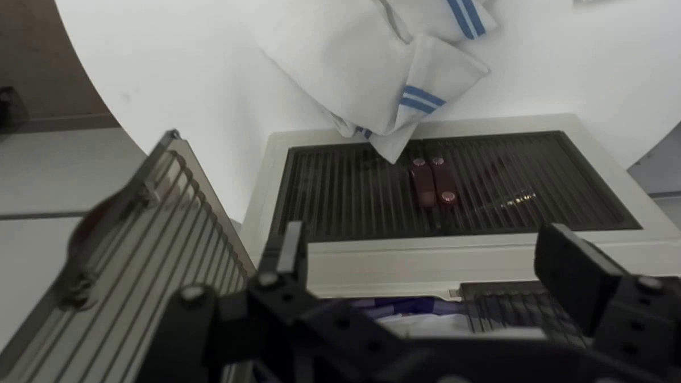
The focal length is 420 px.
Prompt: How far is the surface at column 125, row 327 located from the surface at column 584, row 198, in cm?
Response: 46.8 cm.

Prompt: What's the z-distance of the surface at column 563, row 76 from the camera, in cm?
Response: 59.0 cm.

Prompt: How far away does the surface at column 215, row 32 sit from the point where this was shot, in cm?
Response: 57.3 cm.

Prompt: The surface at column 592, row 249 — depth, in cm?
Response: 13.6 cm.

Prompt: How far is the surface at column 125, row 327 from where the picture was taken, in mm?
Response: 241 mm.

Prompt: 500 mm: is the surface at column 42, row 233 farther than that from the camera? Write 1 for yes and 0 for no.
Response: 1

